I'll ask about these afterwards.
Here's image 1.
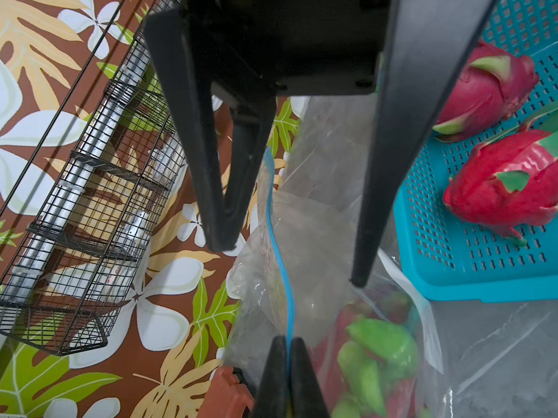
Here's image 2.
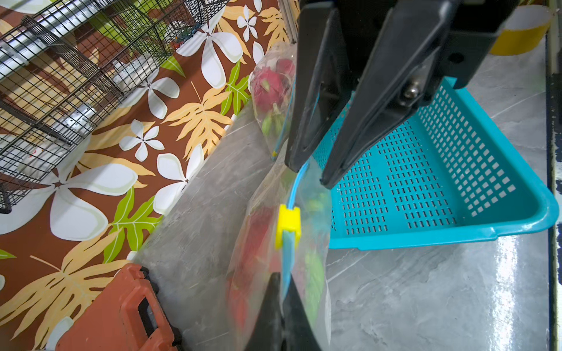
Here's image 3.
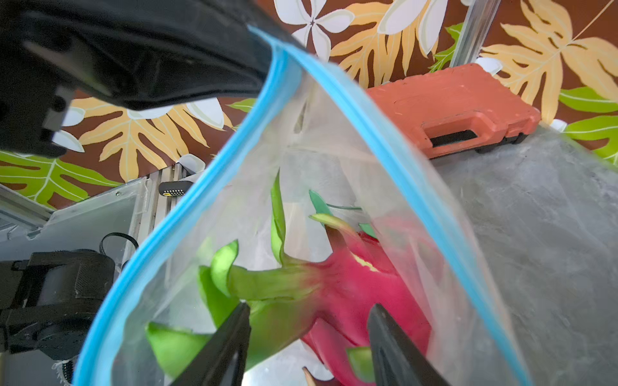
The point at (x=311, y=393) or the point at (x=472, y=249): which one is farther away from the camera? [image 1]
the point at (x=472, y=249)
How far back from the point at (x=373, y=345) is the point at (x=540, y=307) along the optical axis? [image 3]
16.6cm
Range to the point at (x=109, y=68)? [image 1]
46.9cm
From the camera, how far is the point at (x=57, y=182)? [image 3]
44.2cm
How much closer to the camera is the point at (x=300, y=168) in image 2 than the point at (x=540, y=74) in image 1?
21.4cm
